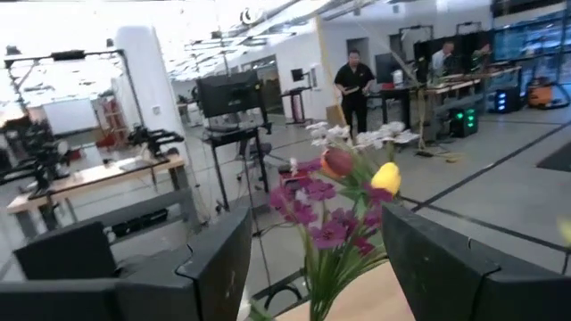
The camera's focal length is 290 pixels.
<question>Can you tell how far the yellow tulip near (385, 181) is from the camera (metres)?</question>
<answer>0.392 metres</answer>
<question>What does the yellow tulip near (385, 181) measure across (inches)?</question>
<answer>1.3 inches</answer>
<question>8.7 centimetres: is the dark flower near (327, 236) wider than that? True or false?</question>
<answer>False</answer>
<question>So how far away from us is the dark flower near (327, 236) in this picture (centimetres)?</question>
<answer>30.8 centimetres</answer>
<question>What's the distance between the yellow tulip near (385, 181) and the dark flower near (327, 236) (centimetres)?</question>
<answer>13.5 centimetres</answer>
